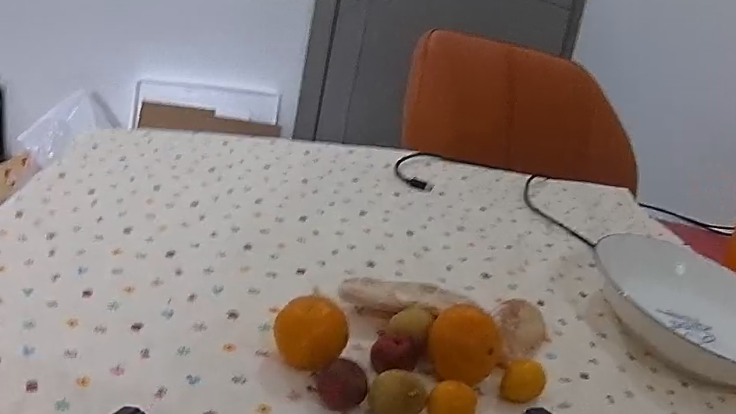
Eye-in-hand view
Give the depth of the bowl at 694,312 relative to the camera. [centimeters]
About 43.8cm.
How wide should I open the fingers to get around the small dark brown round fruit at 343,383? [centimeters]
About 2.4cm.
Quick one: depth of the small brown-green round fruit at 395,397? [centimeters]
About 26.9cm.
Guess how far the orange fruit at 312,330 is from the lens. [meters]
About 0.289m.
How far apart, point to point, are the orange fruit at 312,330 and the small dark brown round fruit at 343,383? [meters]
About 0.032m.
